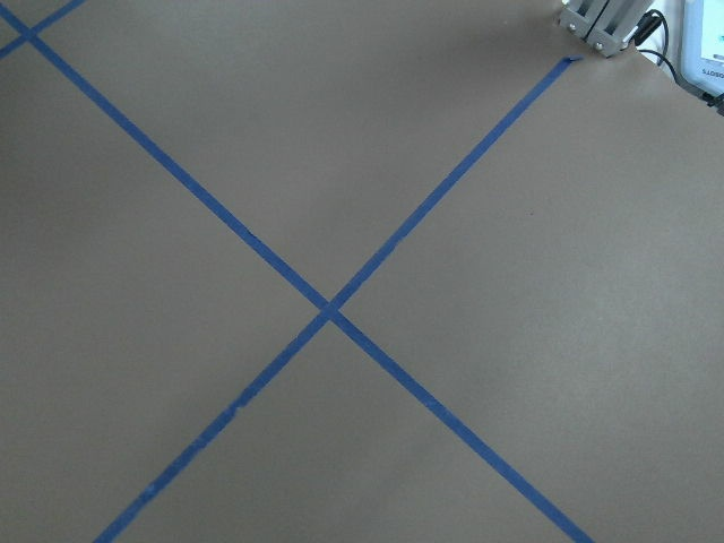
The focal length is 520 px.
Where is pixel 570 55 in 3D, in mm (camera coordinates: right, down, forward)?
(205, -212, 517)

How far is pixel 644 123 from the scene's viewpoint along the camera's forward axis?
1.631 feet

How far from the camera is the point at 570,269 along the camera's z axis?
17.60 inches

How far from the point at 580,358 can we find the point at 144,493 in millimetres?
349

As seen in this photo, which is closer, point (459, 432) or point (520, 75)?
point (459, 432)

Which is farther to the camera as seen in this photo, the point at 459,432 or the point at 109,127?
the point at 109,127

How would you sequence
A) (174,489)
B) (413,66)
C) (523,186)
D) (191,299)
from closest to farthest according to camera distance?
(174,489) → (191,299) → (523,186) → (413,66)

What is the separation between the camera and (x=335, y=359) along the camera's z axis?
16.32 inches

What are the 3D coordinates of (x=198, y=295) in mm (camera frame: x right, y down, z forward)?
(-134, 21, 426)

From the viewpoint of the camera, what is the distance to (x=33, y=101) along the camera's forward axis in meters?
0.478

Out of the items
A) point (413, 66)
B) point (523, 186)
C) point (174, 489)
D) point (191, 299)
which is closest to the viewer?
point (174, 489)

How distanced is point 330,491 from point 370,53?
0.396m

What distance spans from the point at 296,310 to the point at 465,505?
0.639ft

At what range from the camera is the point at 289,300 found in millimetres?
428

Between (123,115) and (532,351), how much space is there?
1.359ft

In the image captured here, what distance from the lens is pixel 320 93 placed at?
0.493 meters

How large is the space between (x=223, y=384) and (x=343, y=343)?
3.85 inches

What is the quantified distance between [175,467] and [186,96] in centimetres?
32.4

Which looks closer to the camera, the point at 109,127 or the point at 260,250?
the point at 260,250

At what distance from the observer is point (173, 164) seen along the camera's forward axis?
0.463 metres

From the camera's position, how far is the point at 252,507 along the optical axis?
377 mm

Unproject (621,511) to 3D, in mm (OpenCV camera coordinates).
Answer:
(192, 180, 388)

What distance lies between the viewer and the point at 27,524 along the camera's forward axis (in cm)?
36.7
